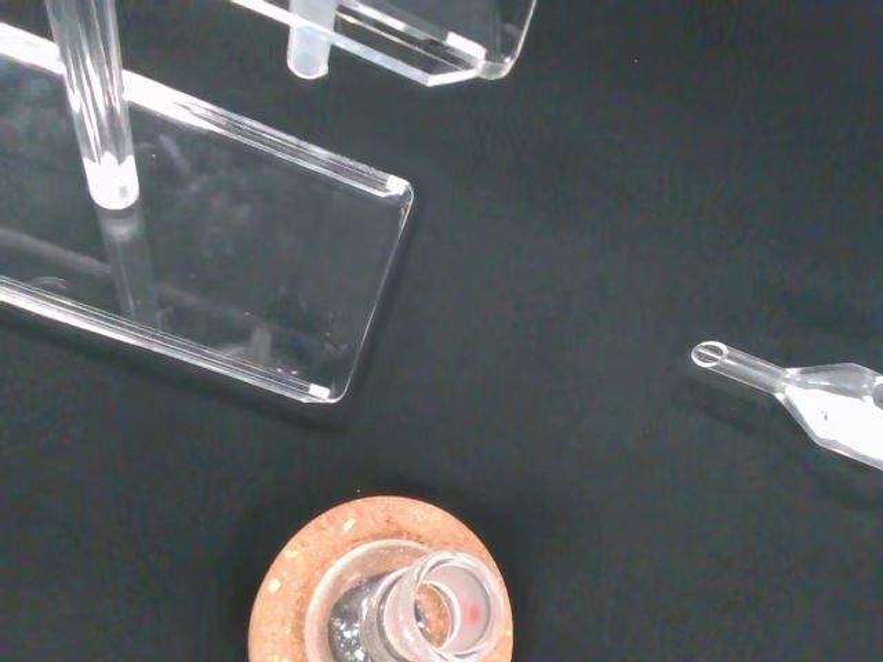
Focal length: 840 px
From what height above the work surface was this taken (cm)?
The camera is at 28.8 centimetres.

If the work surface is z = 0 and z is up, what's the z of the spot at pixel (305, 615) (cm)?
It's 2.7 centimetres up.

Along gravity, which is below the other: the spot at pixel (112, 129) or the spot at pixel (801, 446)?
The spot at pixel (801, 446) is lower.

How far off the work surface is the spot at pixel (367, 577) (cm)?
Its height is 3.3 centimetres.

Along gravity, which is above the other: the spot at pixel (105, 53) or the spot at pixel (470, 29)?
It's the spot at pixel (470, 29).

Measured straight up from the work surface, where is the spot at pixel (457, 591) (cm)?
Its height is 7.7 centimetres.

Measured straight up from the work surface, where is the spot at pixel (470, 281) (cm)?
It's 0.0 centimetres up.

